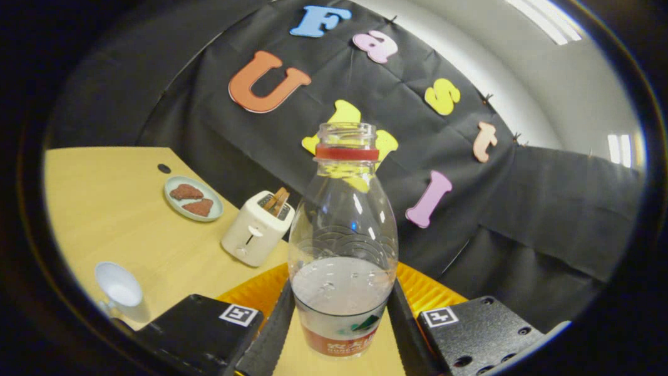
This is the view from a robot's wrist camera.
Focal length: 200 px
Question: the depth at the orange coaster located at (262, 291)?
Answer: That's 3.7 inches.

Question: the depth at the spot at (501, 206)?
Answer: That's 35.7 inches.

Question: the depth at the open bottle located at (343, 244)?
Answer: That's 3.4 inches.

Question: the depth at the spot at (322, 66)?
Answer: That's 30.8 inches.

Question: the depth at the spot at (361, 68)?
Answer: That's 32.1 inches.

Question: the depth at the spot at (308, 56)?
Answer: That's 30.1 inches.

